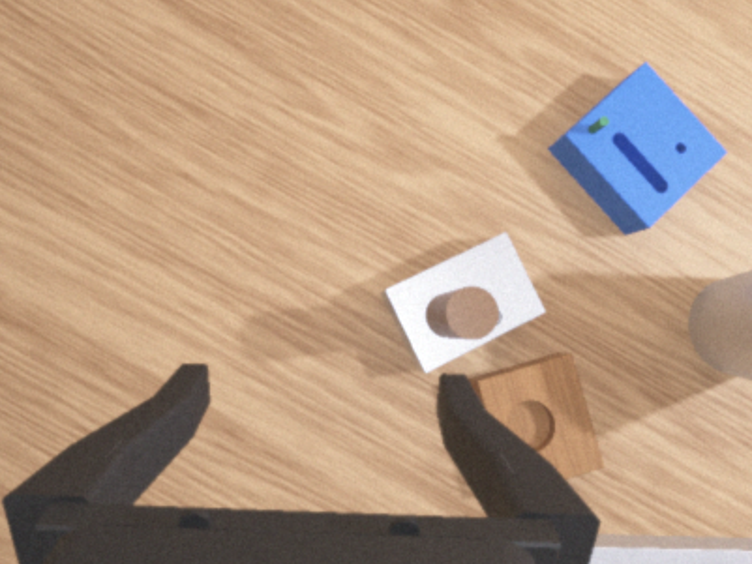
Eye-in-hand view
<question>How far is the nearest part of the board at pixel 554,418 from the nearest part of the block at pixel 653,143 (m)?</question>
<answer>0.081</answer>
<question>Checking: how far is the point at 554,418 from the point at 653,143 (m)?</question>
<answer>0.162</answer>
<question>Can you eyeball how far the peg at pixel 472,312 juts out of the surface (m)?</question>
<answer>0.045</answer>
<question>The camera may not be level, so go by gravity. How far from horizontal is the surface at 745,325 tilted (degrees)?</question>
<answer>82</answer>
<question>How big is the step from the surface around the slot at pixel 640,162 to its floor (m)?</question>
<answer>0.012</answer>
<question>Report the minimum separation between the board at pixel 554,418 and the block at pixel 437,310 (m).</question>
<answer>0.017</answer>
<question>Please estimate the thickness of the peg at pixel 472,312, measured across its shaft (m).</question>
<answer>0.024</answer>
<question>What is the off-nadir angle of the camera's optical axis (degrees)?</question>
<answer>9</answer>
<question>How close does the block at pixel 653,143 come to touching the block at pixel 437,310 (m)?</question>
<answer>0.061</answer>
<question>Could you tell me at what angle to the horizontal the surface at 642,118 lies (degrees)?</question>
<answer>0</answer>
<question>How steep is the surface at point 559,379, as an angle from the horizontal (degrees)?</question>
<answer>0</answer>
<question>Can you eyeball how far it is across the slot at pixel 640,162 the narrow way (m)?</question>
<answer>0.009</answer>
